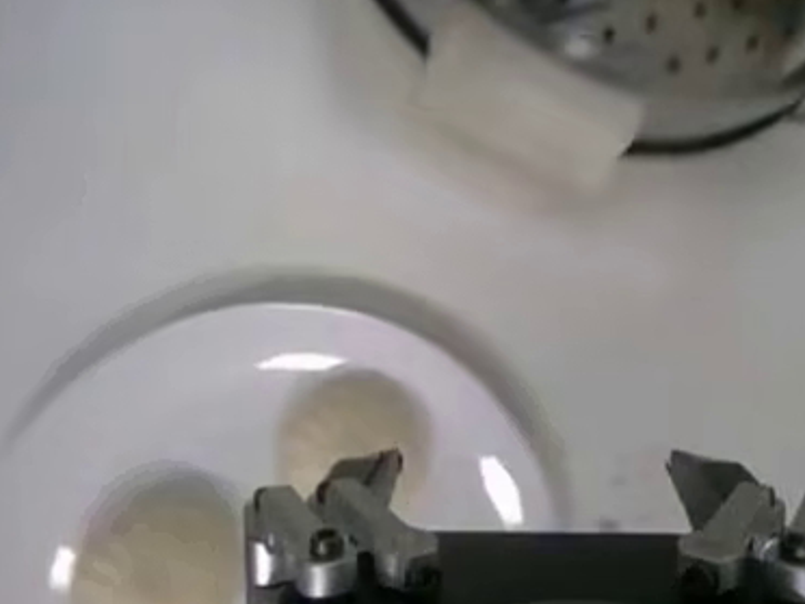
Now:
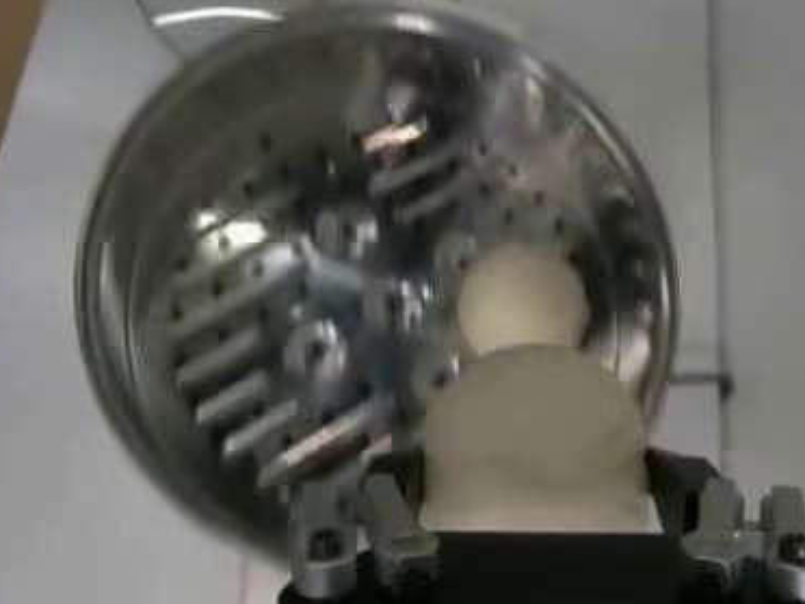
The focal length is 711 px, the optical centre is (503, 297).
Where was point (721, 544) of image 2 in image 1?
on the gripper
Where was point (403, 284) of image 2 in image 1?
out of view
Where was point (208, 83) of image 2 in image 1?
out of view
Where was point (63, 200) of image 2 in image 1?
out of view
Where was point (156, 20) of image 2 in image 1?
out of view
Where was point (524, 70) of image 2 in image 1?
out of view
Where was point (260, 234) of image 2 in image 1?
out of view
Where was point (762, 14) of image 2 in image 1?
out of view
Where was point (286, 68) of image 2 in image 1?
out of view
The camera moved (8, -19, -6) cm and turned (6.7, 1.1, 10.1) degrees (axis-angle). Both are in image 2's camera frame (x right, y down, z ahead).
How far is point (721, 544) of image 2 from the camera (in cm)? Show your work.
Same point in image 1: it moves with the camera, so can't triangulate
Depth ≈ 15.3 cm
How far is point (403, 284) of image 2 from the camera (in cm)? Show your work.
Same point in image 1: out of view, so can't triangulate
Depth ≈ 42.0 cm
